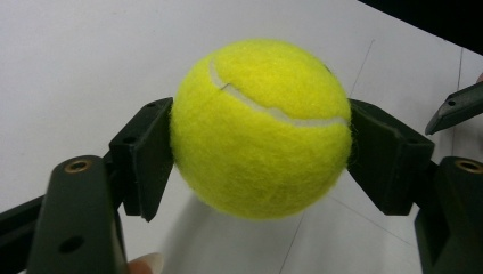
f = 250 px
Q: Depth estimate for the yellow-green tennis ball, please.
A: 7.5 centimeters.
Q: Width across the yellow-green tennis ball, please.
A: 6.4 centimeters.
